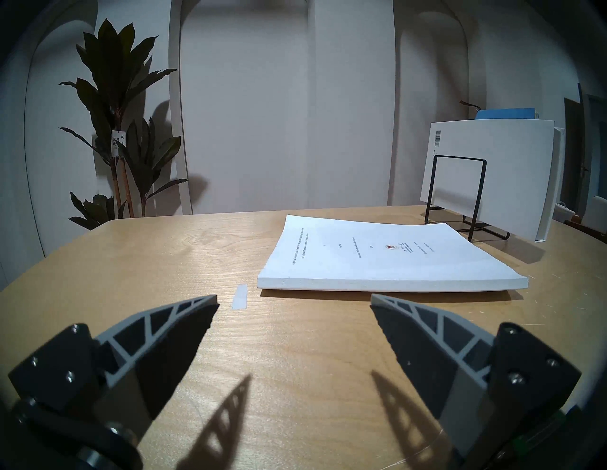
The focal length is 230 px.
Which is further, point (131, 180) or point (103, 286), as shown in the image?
point (131, 180)

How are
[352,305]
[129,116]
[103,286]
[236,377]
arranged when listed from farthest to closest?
1. [129,116]
2. [103,286]
3. [352,305]
4. [236,377]

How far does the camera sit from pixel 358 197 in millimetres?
1456

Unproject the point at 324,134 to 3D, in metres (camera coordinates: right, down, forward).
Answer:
(0.155, -0.572, 1.308)

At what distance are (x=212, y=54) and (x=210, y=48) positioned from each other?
39 millimetres

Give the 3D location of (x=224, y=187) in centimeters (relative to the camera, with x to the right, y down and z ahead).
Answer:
(-48.4, -30.3, 149.8)

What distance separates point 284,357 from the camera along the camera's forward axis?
16.5 cm

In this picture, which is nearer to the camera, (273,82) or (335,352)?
(335,352)

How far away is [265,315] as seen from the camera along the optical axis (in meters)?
0.211

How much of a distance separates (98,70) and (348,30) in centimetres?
128.5

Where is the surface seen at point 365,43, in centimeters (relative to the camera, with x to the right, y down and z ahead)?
(38.5, -109.1, 117.5)

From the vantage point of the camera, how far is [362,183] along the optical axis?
4.699ft

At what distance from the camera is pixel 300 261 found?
0.279 metres

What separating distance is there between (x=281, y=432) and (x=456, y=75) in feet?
7.387

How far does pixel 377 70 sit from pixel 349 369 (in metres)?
1.564

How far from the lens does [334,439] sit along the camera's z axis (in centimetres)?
10.9

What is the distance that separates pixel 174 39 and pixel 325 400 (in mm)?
1699

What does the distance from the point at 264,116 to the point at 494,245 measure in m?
1.396

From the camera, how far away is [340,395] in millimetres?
135

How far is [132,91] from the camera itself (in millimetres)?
918

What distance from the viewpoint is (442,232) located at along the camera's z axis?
14.20 inches

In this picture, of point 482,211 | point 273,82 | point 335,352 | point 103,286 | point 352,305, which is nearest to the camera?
point 335,352
